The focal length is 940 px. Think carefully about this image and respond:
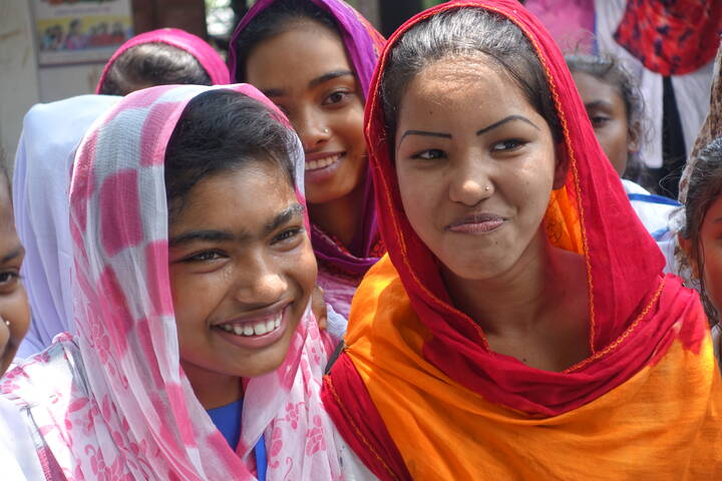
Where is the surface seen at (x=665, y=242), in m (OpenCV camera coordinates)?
(1.04, 0.01, 3.20)

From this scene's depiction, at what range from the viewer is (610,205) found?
2.23 metres

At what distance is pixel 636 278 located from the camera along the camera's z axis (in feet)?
7.36

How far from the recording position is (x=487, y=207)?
2107 millimetres

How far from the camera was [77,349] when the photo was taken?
2.09 metres

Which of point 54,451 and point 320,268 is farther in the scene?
point 320,268

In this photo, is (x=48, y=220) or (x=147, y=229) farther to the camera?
(x=48, y=220)

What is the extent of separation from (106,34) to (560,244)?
3892 mm

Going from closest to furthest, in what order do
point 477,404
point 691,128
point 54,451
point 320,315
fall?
point 54,451, point 477,404, point 320,315, point 691,128

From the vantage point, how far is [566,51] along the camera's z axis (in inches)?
170

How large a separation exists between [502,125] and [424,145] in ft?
0.60

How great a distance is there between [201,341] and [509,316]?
31.3 inches

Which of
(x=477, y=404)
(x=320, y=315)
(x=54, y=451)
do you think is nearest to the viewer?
(x=54, y=451)

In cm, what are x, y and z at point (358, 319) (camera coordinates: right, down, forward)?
(-1, 20, 242)

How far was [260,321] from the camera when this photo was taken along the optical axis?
2.03m

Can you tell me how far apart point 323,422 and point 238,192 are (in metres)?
0.62

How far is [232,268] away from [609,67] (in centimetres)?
261

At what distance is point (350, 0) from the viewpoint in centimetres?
601

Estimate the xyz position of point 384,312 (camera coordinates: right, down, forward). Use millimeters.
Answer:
(59, 180, 2359)

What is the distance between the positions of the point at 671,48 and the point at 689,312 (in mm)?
2722

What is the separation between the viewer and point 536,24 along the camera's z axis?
7.47 ft

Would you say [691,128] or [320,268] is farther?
[691,128]

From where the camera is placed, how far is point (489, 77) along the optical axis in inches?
83.2
